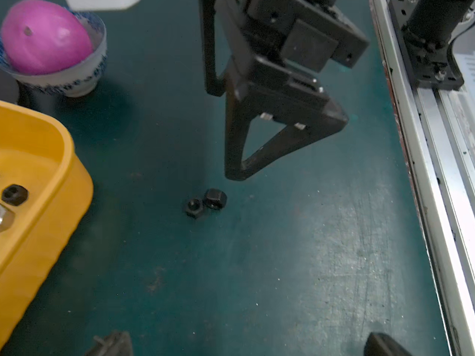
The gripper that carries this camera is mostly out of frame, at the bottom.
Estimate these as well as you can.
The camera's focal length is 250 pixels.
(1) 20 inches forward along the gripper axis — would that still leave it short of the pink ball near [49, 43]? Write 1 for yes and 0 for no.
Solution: 0
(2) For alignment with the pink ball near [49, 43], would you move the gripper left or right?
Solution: left
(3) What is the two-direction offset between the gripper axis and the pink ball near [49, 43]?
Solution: left: 7.6 inches and up: 4.3 inches
